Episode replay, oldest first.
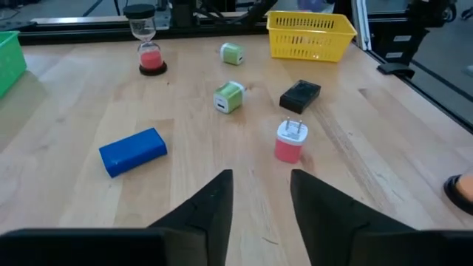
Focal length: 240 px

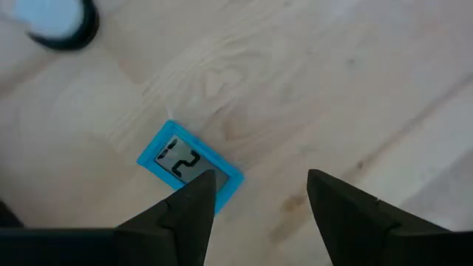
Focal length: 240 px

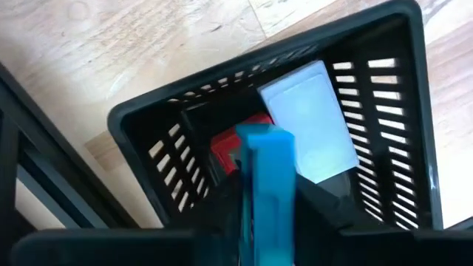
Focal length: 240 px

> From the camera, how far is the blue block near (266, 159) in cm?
7.7 centimetres
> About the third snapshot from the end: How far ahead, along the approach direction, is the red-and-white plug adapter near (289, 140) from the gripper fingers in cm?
12.9 centimetres
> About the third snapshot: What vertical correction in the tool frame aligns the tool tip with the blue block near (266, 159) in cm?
2.2 centimetres up
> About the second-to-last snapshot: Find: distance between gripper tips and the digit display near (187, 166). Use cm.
6.0 centimetres
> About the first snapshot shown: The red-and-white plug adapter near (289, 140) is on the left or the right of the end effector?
right
